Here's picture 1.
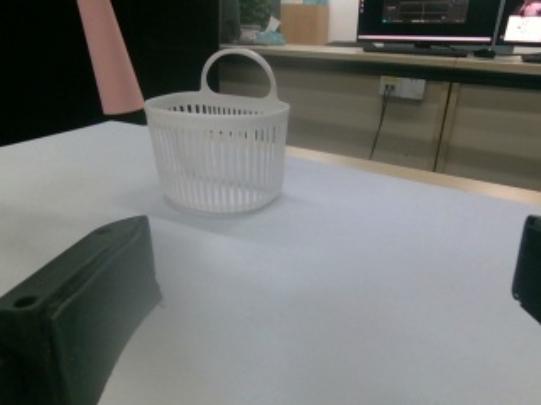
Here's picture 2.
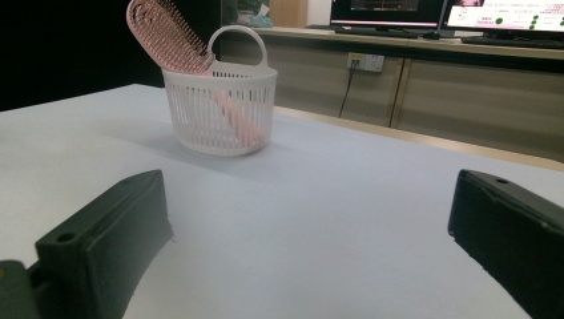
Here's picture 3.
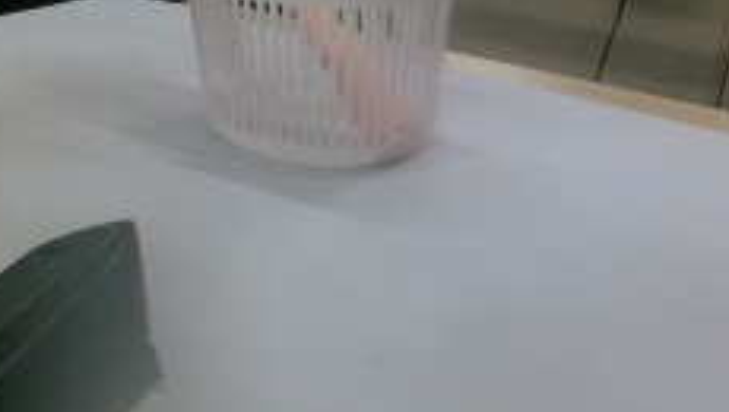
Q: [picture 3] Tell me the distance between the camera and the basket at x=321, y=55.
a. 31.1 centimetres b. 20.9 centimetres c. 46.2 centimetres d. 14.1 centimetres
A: a
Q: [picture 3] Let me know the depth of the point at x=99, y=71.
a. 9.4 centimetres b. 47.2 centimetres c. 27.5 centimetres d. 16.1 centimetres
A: b
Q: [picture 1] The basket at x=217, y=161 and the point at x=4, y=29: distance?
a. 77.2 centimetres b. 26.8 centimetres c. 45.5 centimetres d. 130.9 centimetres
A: a
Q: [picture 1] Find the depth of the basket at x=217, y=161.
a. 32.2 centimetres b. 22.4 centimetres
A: a
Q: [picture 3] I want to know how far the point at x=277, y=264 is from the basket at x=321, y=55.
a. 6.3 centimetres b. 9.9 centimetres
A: b
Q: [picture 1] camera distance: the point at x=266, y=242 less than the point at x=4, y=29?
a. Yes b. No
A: a
